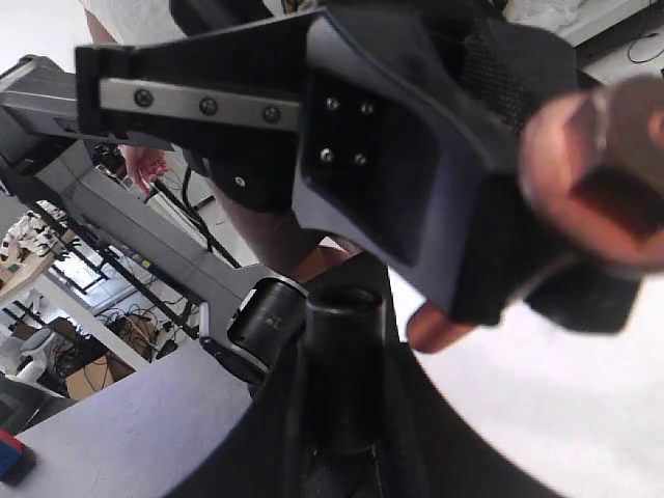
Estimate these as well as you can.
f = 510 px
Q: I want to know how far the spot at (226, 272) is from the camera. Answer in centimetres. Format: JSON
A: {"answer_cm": 47.1}
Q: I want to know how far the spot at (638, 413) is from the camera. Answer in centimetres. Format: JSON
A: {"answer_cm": 37.7}
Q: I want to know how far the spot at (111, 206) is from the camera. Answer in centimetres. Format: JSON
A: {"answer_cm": 43.2}
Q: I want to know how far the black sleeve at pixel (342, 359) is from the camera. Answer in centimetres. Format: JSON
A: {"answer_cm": 10.5}
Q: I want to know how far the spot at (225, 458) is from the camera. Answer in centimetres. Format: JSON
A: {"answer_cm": 7.7}
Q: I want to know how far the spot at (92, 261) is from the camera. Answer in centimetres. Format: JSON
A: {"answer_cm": 361.4}
